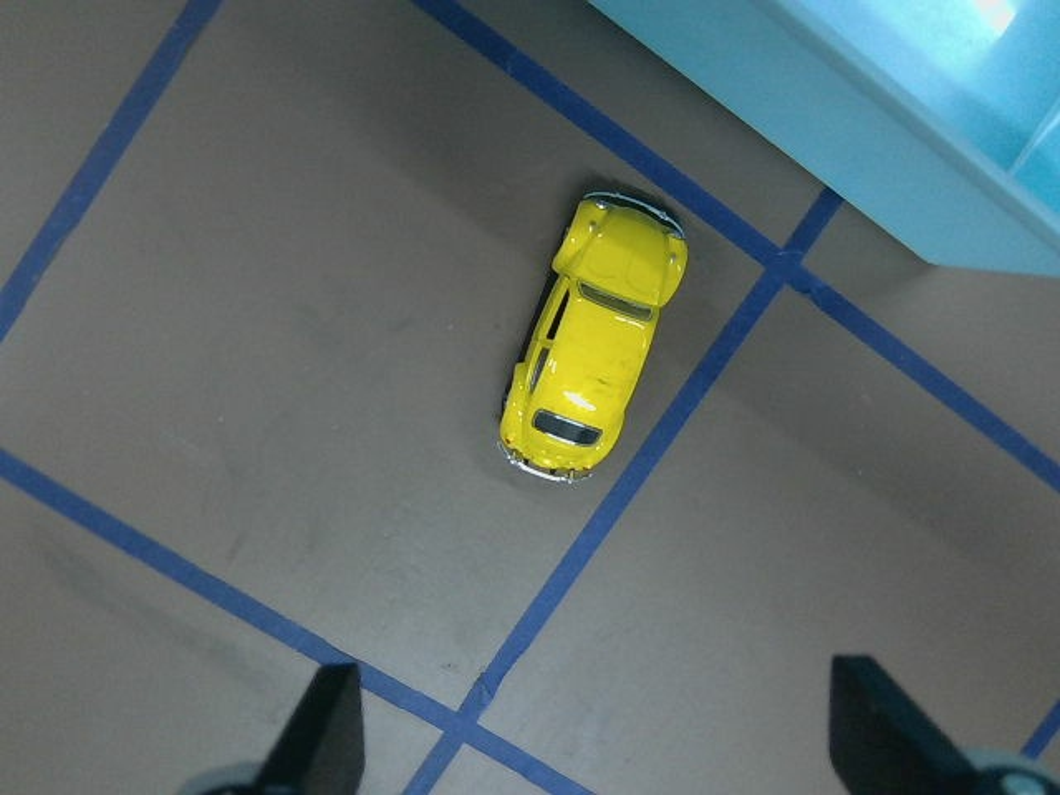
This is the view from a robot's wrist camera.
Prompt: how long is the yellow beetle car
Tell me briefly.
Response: Around 11.7 cm long.

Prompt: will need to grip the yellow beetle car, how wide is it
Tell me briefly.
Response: Best guess: 4.6 cm.

